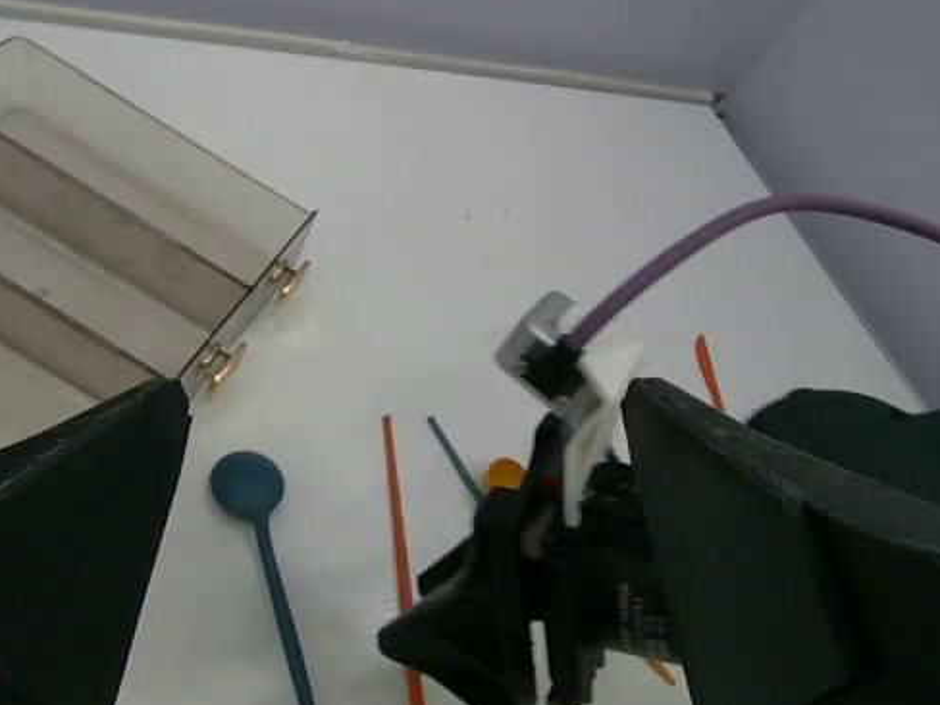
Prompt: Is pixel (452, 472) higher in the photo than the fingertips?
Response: no

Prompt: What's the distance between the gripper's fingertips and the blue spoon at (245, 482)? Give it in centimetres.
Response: 30.5 centimetres

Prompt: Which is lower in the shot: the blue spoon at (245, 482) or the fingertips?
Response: the blue spoon at (245, 482)

